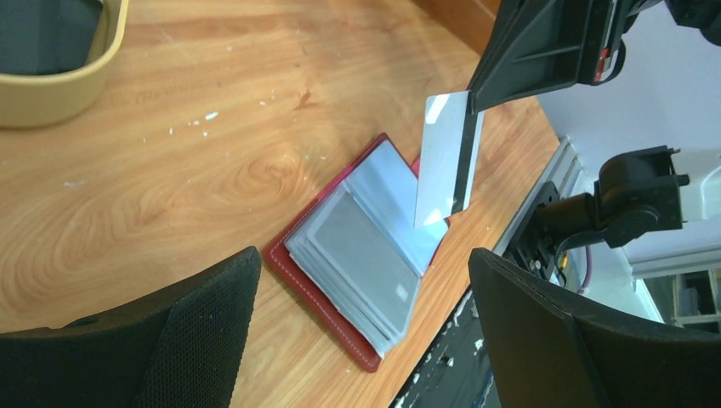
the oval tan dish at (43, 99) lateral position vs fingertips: 12.7 centimeters left
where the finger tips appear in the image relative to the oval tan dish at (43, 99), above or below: below
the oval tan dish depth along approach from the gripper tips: 4.0 centimeters
